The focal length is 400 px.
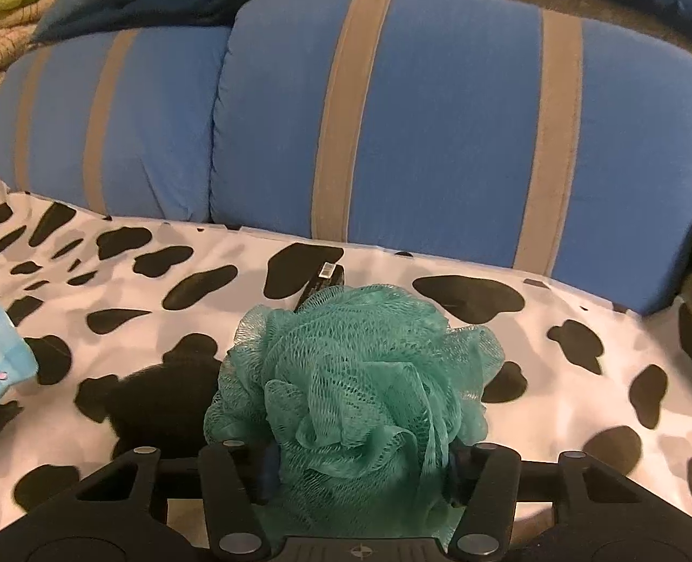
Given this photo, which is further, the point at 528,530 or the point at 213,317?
the point at 213,317

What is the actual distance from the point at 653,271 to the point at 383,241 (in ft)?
0.981

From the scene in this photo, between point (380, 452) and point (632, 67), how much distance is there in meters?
0.446

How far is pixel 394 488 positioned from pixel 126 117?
594mm

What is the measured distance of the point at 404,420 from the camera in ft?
0.310

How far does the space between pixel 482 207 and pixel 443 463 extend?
1.103 feet

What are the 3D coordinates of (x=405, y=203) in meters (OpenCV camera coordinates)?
(0.061, -0.081, 0.413)

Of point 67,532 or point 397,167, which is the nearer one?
point 67,532

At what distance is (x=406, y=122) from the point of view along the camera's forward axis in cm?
38.8

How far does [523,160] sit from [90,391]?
44.8cm

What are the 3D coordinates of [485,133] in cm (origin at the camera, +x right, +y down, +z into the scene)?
(13.4, -14.8, 36.5)

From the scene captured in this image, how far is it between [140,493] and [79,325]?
14.39 inches

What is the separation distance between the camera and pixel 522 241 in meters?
0.382

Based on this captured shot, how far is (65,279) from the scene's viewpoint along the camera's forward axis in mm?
439

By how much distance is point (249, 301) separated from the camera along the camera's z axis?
399 mm

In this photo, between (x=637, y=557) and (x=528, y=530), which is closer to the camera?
(x=637, y=557)

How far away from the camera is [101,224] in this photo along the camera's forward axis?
1.800 feet

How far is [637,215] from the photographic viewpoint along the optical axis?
330 millimetres

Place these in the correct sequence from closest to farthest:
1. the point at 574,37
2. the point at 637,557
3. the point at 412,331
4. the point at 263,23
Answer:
the point at 637,557 < the point at 412,331 < the point at 574,37 < the point at 263,23

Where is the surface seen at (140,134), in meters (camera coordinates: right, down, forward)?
(-0.287, -0.213, 0.492)

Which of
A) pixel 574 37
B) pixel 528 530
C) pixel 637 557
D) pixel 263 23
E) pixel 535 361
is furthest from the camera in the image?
pixel 263 23

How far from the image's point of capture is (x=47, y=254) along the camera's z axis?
0.506 m

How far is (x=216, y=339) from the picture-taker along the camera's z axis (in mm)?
356
